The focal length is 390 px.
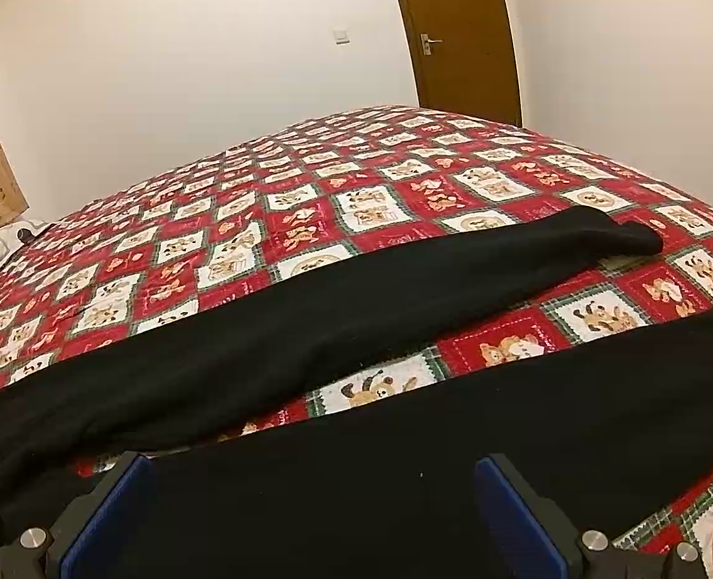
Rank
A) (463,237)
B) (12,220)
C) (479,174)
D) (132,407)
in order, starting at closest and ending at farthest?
1. (132,407)
2. (463,237)
3. (479,174)
4. (12,220)

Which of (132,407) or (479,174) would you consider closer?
(132,407)

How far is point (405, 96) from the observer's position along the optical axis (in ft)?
7.870

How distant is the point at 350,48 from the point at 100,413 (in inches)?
99.75

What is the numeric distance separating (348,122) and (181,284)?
1.029 meters

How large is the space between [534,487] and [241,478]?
0.164 meters

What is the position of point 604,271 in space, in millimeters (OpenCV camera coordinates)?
(242, -26, 321)

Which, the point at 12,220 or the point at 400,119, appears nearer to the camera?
the point at 400,119

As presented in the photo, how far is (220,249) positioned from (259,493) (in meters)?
0.403

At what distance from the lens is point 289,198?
0.603m

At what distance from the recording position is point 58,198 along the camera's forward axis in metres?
1.809

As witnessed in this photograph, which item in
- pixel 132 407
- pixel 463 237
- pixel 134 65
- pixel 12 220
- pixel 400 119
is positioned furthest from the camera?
pixel 134 65

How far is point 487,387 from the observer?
227mm

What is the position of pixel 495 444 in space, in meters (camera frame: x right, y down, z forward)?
(0.080, 0.083, 0.194)

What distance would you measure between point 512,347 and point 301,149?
34.05 inches

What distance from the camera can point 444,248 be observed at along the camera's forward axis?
35.3 cm

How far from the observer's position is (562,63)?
6.661ft

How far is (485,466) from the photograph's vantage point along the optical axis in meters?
0.101

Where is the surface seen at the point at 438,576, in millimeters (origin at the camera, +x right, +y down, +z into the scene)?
(43, 129, 139)

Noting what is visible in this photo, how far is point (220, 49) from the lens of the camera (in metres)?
1.873

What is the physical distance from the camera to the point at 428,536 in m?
0.157

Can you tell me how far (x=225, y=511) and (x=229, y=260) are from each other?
13.81 inches

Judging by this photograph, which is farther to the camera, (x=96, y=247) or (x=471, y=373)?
(x=96, y=247)
